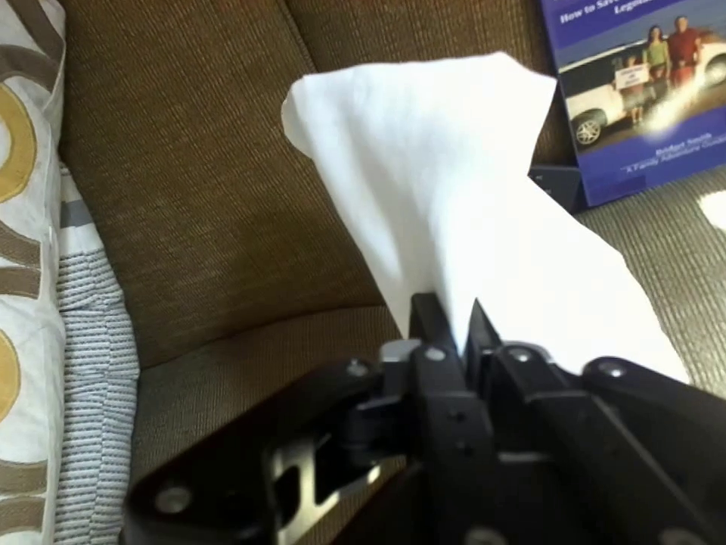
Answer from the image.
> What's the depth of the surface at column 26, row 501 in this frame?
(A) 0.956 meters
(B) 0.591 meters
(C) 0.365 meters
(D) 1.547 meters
(C)
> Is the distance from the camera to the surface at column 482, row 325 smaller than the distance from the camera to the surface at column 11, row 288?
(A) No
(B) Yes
(B)
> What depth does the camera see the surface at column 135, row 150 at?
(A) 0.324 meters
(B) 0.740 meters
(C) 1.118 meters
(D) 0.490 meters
(D)
